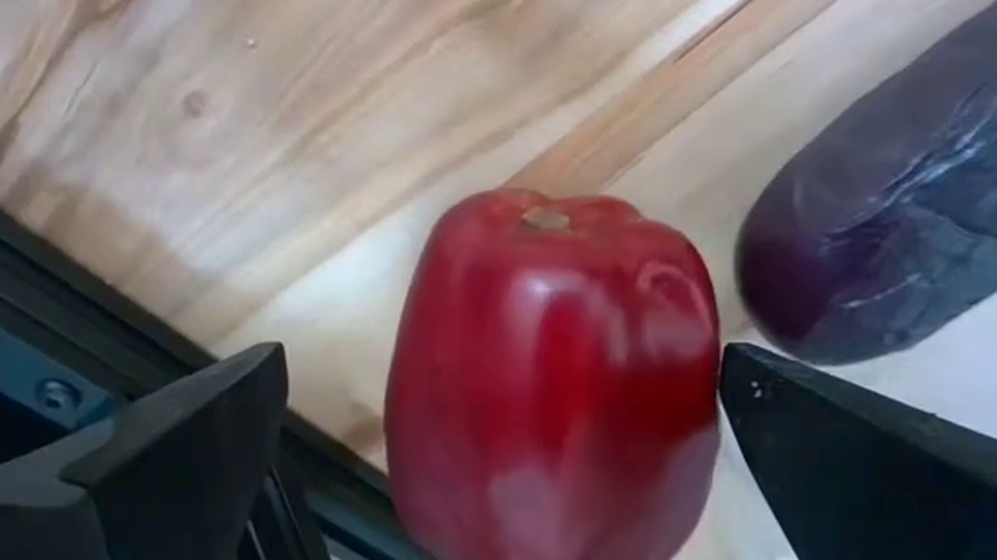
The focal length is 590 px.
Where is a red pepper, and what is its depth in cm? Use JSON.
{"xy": [553, 376], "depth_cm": 9.9}
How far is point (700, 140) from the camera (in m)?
0.134
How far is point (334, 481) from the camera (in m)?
0.180
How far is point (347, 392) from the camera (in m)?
0.176
